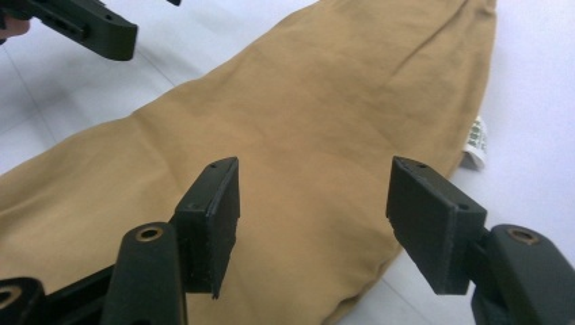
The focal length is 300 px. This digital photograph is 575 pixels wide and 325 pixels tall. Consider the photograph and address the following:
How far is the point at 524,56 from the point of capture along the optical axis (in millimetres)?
192

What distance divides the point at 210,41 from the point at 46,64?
16.1cm

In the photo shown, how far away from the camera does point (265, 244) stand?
5.71 inches

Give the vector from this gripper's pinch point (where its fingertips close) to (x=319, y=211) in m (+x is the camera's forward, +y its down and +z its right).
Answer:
(0.035, 0.016, 0.008)

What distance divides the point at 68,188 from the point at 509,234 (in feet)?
0.667

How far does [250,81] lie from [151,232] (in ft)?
0.461

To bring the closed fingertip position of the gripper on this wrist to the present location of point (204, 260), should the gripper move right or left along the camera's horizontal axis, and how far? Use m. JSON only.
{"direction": "left", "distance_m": 0.029}

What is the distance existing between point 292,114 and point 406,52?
71mm

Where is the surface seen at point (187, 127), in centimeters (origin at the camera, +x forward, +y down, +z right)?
(18.5, -2.2, -6.2)

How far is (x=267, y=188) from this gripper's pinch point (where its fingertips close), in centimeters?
5.1

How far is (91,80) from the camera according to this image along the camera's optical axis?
25.0 centimetres

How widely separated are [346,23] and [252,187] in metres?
0.116

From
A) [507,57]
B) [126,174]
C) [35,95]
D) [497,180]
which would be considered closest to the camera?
[497,180]

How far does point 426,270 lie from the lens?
0.258 ft

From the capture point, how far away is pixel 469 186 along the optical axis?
0.150 m

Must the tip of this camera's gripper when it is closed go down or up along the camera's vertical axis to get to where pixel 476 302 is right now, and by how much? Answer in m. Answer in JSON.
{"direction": "down", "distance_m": 0.023}

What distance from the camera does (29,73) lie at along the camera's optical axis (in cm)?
26.9

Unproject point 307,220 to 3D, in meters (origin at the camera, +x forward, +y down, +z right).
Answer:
(0.147, 0.028, 0.010)

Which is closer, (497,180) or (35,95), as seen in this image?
(497,180)

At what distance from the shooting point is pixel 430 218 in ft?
0.250

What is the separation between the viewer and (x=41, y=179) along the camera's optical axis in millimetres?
169

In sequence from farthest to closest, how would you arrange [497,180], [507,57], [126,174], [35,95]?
[35,95]
[507,57]
[126,174]
[497,180]

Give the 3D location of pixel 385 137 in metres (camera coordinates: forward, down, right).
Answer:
(0.156, -0.014, 0.053)

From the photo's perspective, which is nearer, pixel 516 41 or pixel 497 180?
pixel 497 180

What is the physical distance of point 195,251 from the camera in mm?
70

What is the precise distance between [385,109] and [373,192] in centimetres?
4.6
